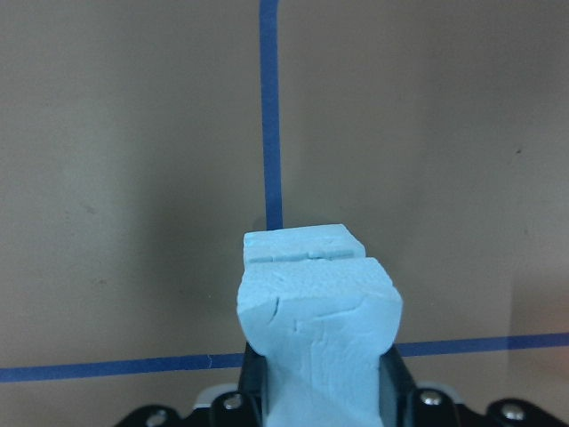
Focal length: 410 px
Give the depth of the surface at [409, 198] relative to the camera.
10.0 inches
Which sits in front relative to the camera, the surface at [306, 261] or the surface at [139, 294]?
the surface at [306, 261]
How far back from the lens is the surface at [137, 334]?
10.3 inches
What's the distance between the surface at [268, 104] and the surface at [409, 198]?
4.1 inches
